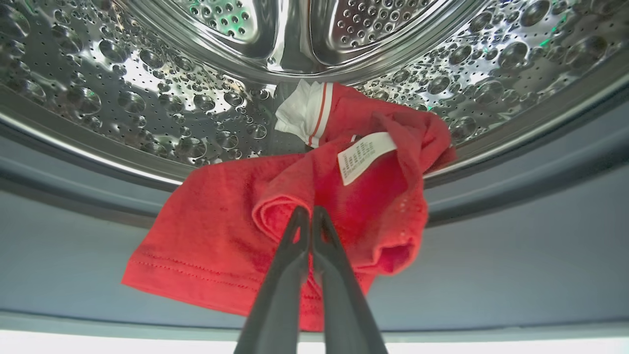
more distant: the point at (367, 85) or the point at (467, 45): the point at (367, 85)
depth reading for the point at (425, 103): 12.4 in
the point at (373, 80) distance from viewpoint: 14.6 in
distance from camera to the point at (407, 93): 13.3 in
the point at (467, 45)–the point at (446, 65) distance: 1.2 in
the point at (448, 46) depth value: 11.8 in
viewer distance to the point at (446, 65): 11.9 in
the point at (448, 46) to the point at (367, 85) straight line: 4.6 in
